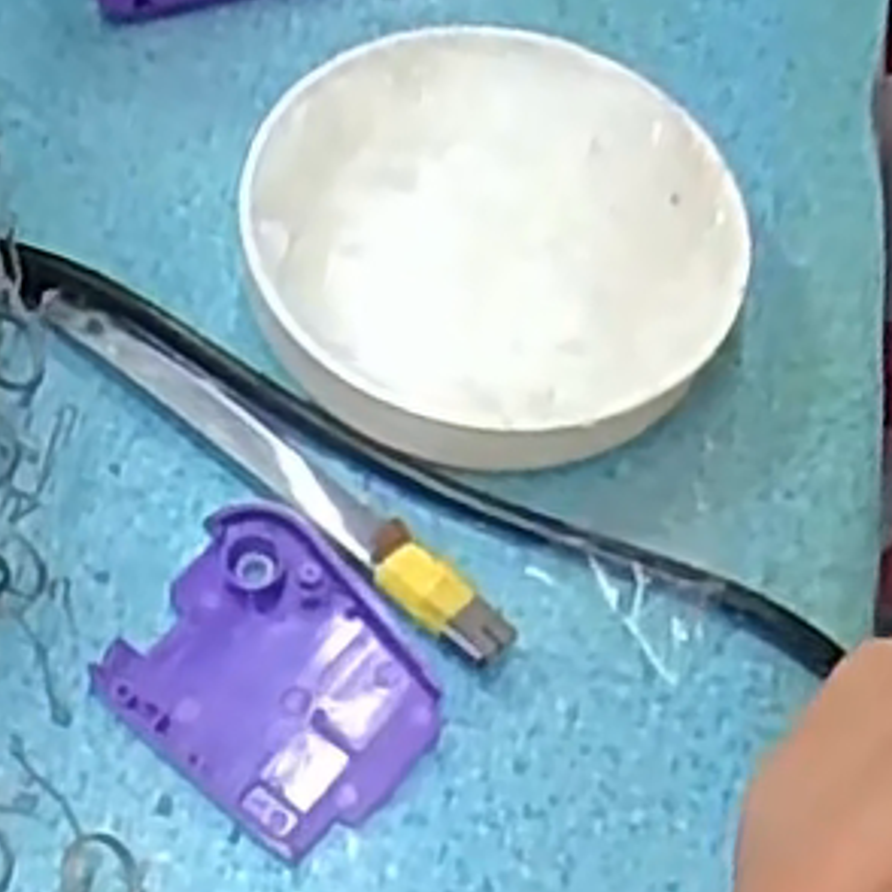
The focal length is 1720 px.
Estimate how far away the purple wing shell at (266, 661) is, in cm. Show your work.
Edges: (172, 585), (400, 788)
Physical size parallel to the image plane ≈ 6.0 cm
Apparent size = √((400 − 172)² + (788 − 585)²) = 305 px
Distance = focal length × physical size ÷ apparent size = 1720 × 6.0 ÷ 305 = 33.8 cm
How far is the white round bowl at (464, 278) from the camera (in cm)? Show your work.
Edges: (240, 250), (754, 250)
Physical size parallel to the image plane ≈ 11.3 cm
Apparent size = 754 − 240 = 514 px
Distance = focal length × physical size ÷ apparent size = 1720 × 11.3 ÷ 514 = 37.8 cm
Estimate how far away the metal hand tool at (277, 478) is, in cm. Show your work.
Edges: (58, 292), (501, 656)
Physical size parallel to the image plane ≈ 12.0 cm
Apparent size = √((501 − 58)² + (656 − 292)²) = 573 px
Distance = focal length × physical size ÷ apparent size = 1720 × 12.0 ÷ 573 = 36.0 cm
